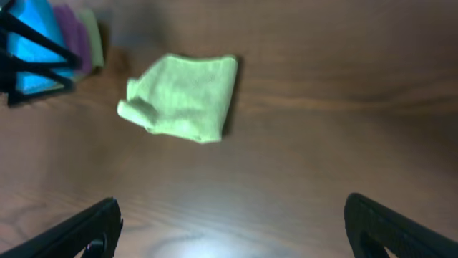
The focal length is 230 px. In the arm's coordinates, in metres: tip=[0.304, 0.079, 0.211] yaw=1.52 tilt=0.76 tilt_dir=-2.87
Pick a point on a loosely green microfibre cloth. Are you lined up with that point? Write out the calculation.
Loosely green microfibre cloth: at (175, 104)
Spot straight below the gripper: (276, 201)
Error right in the image ≈ -0.137 m
Error up in the image ≈ 0.135 m
Image right, in the arm's axes = (cos(yaw), sin(yaw)) = (cos(1.52), sin(1.52)) = (0.051, 0.999)
Image up, in the arm's axes = (-sin(yaw), cos(yaw)) = (-0.999, 0.051)
Move = error right × image right + error up × image up = -0.137 × (0.051, 0.999) + 0.135 × (-0.999, 0.051) = (-0.142, -0.130) m
Target = tip + move = (0.304, 0.079) + (-0.142, -0.130) = (0.162, -0.051) m
Distance to move = √((-0.142)² + (-0.130)²) = 0.193 m
Lined up (within 0.02 m)? 0.193 ≥ 0.02, so no
